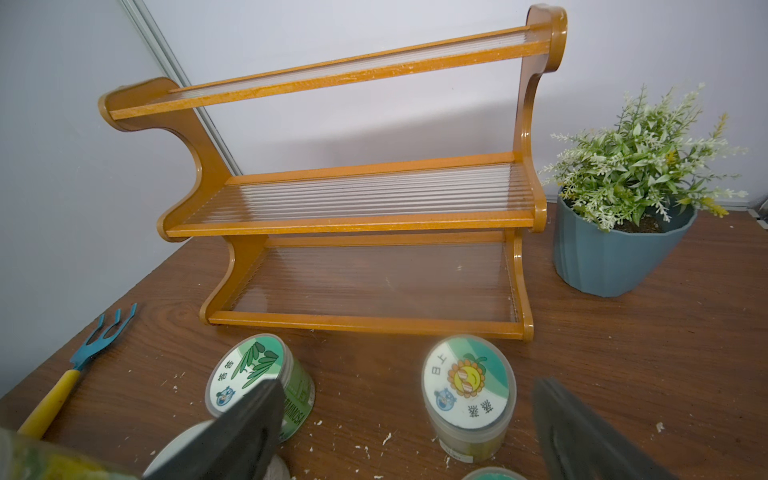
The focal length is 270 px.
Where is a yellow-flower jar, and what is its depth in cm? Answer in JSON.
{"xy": [469, 391], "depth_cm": 24.1}
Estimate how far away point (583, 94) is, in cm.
43.8
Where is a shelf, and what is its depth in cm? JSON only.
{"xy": [353, 227], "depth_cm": 31.0}
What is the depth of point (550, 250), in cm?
45.3
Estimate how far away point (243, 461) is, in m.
0.074
